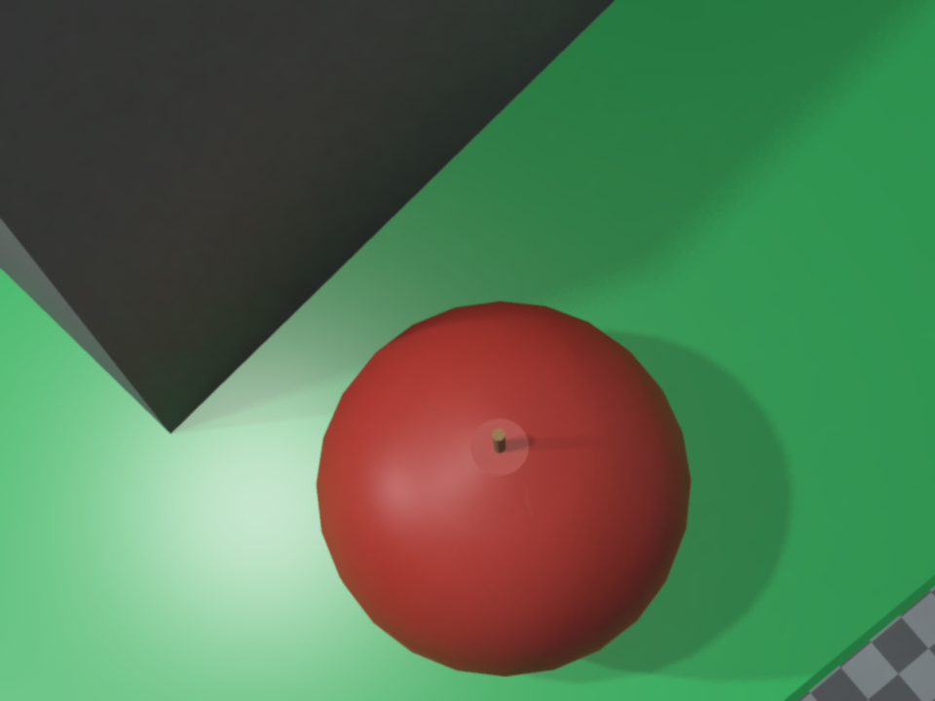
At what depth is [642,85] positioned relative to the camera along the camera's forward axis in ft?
1.539

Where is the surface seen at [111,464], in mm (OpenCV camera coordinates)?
(-85, 27, 446)

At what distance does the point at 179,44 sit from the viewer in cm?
31.3

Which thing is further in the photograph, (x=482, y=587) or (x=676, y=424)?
(x=676, y=424)

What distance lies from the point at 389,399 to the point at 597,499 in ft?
0.154

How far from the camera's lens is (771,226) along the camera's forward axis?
1.500 ft

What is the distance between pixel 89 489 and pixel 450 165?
11.9cm

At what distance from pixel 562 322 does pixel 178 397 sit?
0.099 metres

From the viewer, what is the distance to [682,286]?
0.454 meters

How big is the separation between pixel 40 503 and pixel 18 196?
0.153m

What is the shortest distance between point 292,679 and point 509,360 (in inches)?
4.07

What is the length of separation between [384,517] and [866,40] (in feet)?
0.620

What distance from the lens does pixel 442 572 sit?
1.210 ft

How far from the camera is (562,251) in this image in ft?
1.501

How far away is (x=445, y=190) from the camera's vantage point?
0.463 metres

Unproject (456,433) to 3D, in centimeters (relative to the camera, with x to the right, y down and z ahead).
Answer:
(-0.2, 1.6, 37.0)

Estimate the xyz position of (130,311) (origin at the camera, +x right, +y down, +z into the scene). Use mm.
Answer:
(-68, -8, 376)

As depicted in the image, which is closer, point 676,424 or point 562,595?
point 562,595

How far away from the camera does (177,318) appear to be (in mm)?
399

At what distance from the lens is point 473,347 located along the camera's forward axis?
0.380 m
